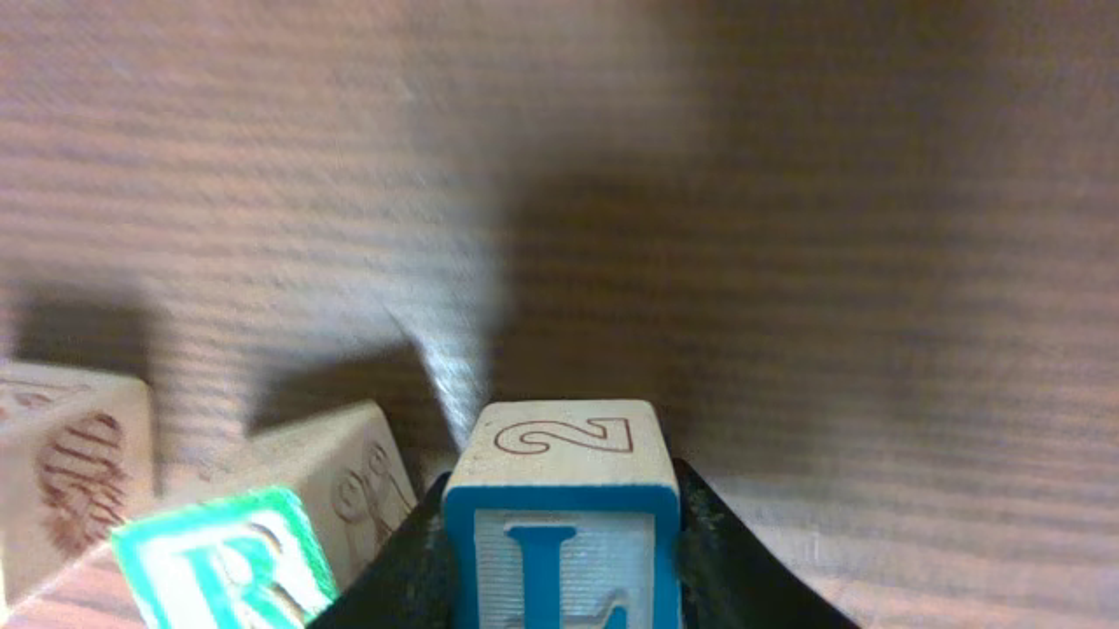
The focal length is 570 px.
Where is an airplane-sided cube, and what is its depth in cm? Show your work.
Position in the image: (562, 498)
Opposite edges: (444, 514), (679, 514)
Apparent size = 679 - 444 = 235 px
Physical size ≈ 3.1 cm
Depth = focal length × physical size / apparent size = 570 × 3.1 / 235 = 7.5 cm
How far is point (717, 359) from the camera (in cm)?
9.6
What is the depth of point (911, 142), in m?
0.087
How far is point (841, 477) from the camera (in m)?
0.099
